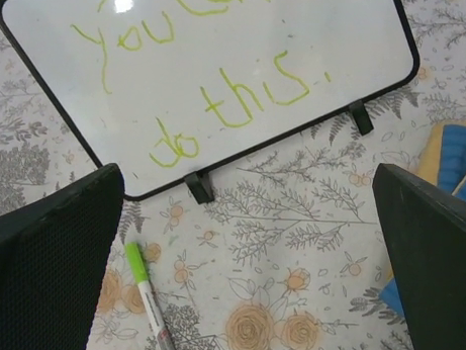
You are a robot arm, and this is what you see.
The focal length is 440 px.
> Determine whether the green cap is within 61 centimetres of the end-effector fingertips.
[A] No [B] Yes
B
